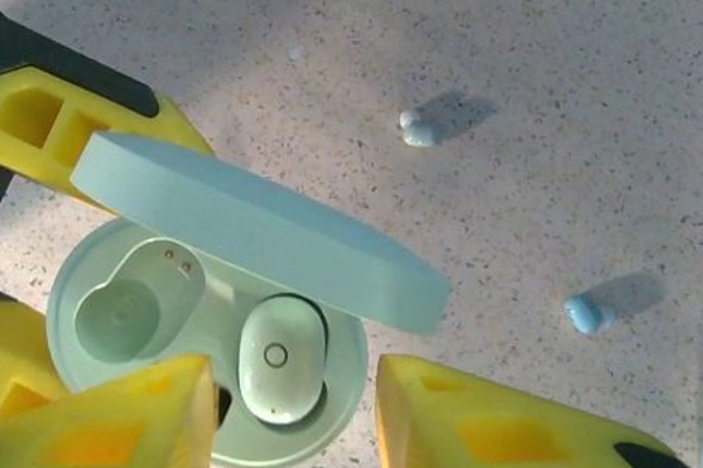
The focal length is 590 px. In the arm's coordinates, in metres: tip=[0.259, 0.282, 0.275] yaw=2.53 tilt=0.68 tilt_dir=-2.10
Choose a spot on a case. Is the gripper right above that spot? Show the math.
Case: at (81, 266)
Going straight down, the gripper lands at: (296, 378)
Offset right in the image: about -0.038 m
Offset up in the image: about 0.019 m
Image right, in the arm's axes = (cos(yaw), sin(yaw)) = (cos(2.53), sin(2.53)) = (-0.819, 0.574)
Image up, in the arm's axes = (-sin(yaw), cos(yaw)) = (-0.574, -0.819)
Move = offset right * image right + offset up * image up = -0.038 * (-0.819, 0.574) + 0.019 * (-0.574, -0.819) = (0.020, -0.037) m
New position = tip + move = (0.259, 0.282) + (0.020, -0.037) = (0.279, 0.245) m
Distance to move = sqrt(0.020^2 + (-0.037)^2) = 0.042 m
Lined up (within 0.02 m)? 0.042 >= 0.02, so no
